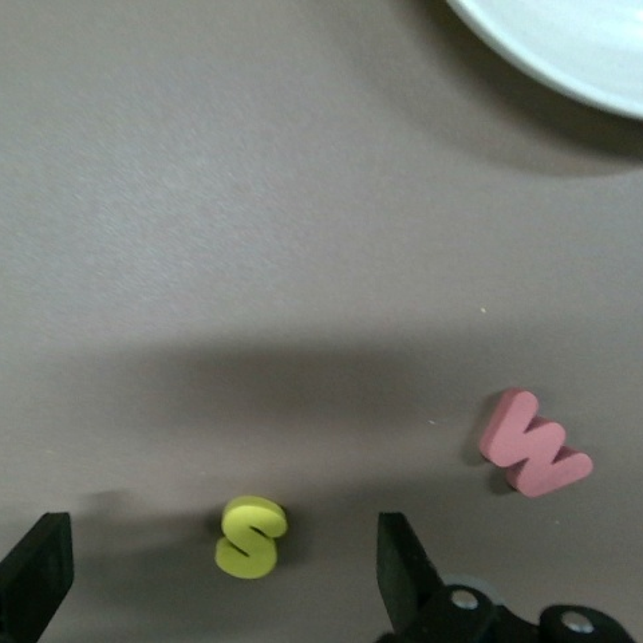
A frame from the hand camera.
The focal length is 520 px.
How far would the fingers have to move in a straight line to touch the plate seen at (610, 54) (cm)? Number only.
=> 18.1
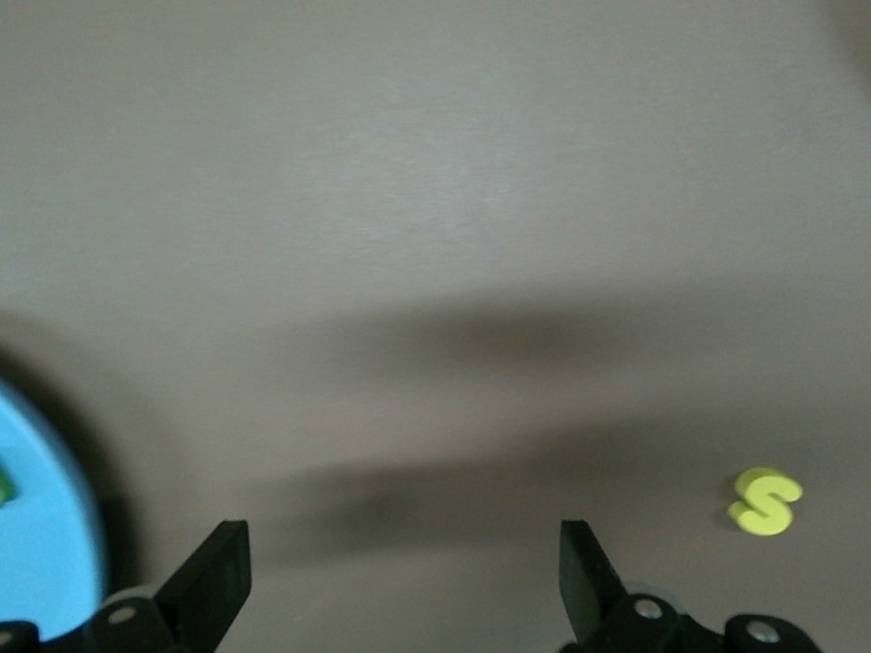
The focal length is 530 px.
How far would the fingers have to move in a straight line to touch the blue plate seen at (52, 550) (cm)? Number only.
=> 16.3
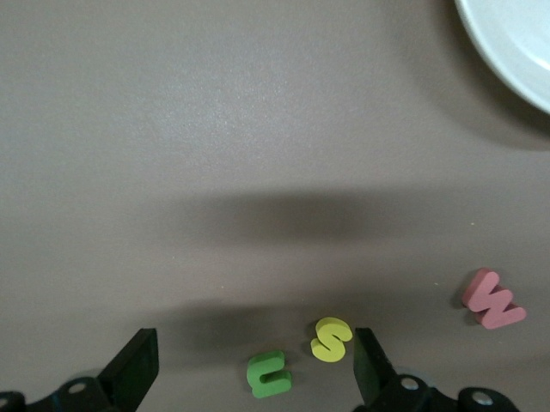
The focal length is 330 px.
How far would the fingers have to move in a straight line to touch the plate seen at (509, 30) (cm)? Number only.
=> 19.5
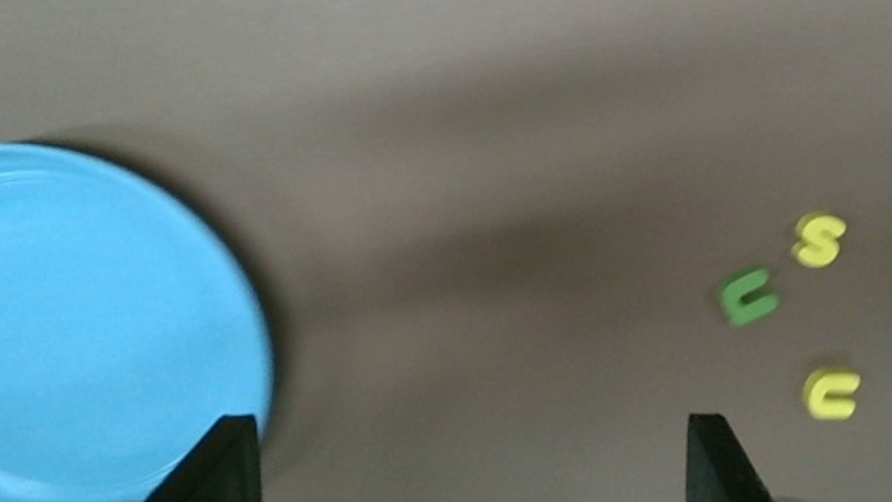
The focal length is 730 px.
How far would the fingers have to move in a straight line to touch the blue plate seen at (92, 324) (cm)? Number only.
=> 24.6
